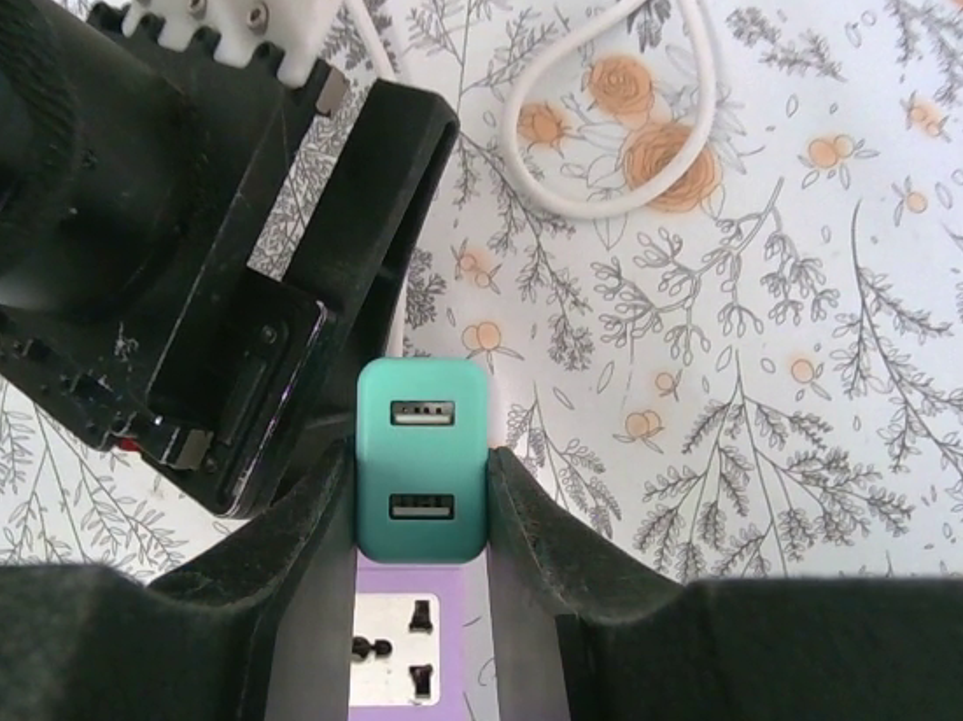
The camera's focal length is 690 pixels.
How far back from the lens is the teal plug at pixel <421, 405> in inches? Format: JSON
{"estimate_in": 5.2}

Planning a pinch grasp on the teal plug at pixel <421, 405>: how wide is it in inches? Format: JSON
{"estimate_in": 1.0}

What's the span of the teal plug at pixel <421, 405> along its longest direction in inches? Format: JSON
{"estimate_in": 1.5}

